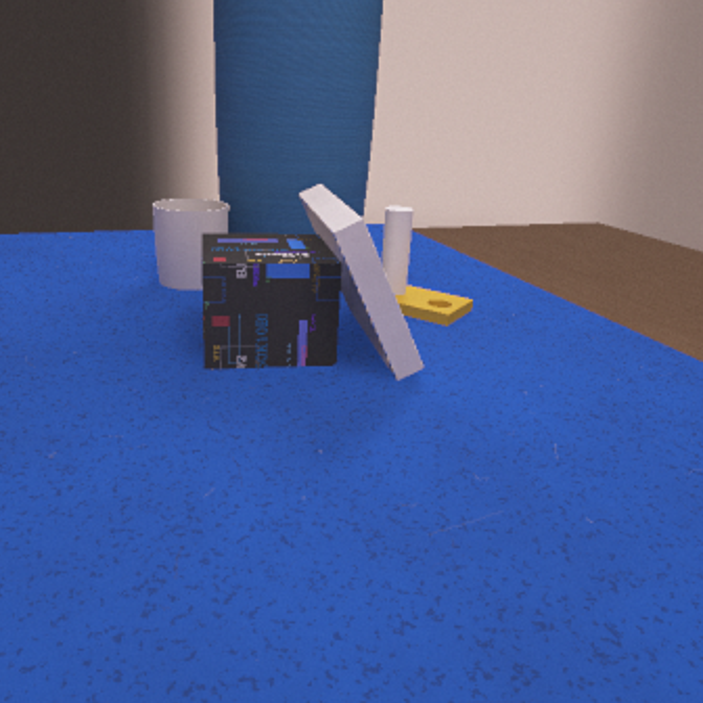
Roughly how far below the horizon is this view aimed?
22°
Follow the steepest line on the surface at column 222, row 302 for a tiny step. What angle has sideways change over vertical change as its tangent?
0°
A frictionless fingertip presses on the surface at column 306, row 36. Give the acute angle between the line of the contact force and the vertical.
90°
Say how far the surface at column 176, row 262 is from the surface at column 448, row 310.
8.3 inches
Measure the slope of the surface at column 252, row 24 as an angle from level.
90°
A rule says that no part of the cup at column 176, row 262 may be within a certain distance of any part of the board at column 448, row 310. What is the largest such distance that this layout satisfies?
4.3 inches
